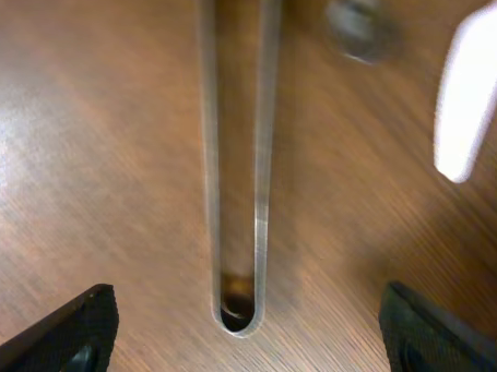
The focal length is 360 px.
**how about the white plastic utensil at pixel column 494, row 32, up or down from the gripper's centerline in the gripper cam?**
up

**The white plastic utensil is on the left or the right of the end effector?**
right

**fingertips to the white plastic utensil, forward component along the gripper's axis only? A rough figure will do.**
11 cm

